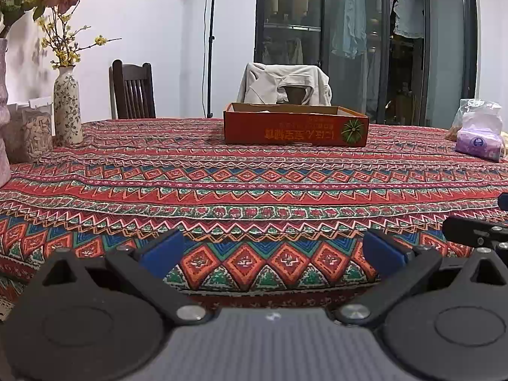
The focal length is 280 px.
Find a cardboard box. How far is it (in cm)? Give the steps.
Location: (248, 124)
Edge pixels: (224, 123), (368, 126)
Span in the image = sqrt((368 - 224)^2 + (126 - 123)^2) = 144 px
Real span: about 32.0 cm
Depth = focal length * real span / span in the image = 280 * 32.0 / 144 = 62.2 cm
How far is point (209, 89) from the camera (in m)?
1.934
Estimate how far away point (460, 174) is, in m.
0.450
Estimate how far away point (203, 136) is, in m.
0.651
